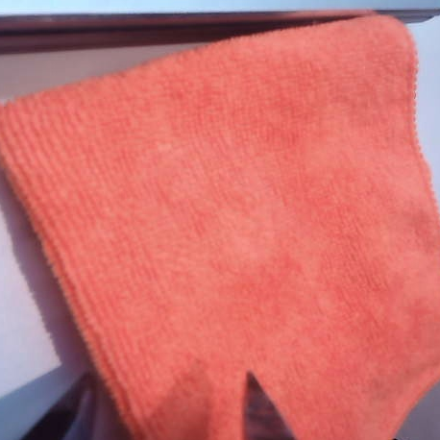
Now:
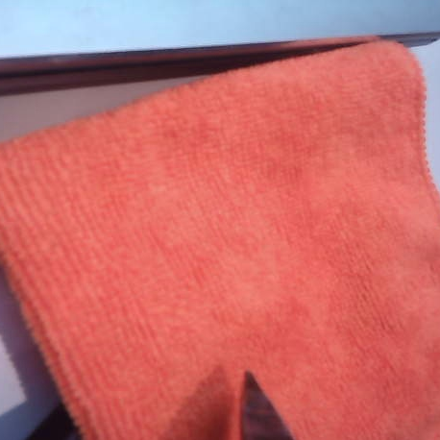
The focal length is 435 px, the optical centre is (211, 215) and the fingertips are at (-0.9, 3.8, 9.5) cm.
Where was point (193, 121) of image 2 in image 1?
[198, 84]
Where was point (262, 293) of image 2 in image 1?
[258, 248]
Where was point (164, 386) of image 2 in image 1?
[166, 321]
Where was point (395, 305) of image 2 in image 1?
[381, 265]
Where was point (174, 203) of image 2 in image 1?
[179, 160]
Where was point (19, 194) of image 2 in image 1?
[40, 144]
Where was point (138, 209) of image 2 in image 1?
[146, 165]
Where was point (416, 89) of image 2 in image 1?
[408, 62]
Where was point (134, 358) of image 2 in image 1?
[140, 296]
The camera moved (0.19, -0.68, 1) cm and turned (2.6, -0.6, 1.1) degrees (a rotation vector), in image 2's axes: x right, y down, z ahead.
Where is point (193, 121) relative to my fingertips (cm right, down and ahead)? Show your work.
In image 1: (198, 84)
Lens distortion: small
Without the rotation = (198, 84) rotated by (-2.6, 0.6, -1.1) degrees = (200, 106)
Disparity in y = 106 - 121 = -15 px
Pixels from centre = 106 - 215 = -109 px
Depth = (focal length * move down - pixels from centre * move ahead) / disparity = (435 * (-0.68) - (-109) * 1) / (-15) = (-295.8 - (-109)) / (-15) = -186.8 / (-15) = 12.5 cm
Right of the camera = (x - centre x) * depth / focal length = (193 - 211) * 12.5 / 435 = -0.5 cm
Down from the camera = (y - centre y) * depth / focal length = (121 - 215) * 12.5 / 435 = -2.7 cm
From the fingertips = (right, down, depth) - fingertips = (-0.5, -2.7, 12.5) - (-0.9, 3.8, 9.5) = (0.4, -6.5, 3.0) cm
Between the fingers? no
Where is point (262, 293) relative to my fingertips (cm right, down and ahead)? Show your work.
In image 1: (258, 248)
Lens distortion: small
Without the rotation = (258, 248) rotated by (-2.6, 0.6, -1.1) degrees = (264, 267)
Disparity in y = 267 - 293 = -26 px
Pixels from centre = 267 - 215 = 52 px
Depth = (focal length * move down - pixels from centre * move ahead) / disparity = (435 * (-0.68) - 52 * 1) / (-26) = (-295.8 - 52) / (-26) = -347.8 / (-26) = 13.4 cm
Right of the camera = (x - centre x) * depth / focal length = (262 - 211) * 13.4 / 435 = 1.6 cm
Down from the camera = (y - centre y) * depth / focal length = (293 - 215) * 13.4 / 435 = 2.4 cm
From the fingertips = (right, down, depth) - fingertips = (1.6, 2.4, 13.4) - (-0.9, 3.8, 9.5) = (2.5, -1.4, 3.9) cm
Between the fingers? no
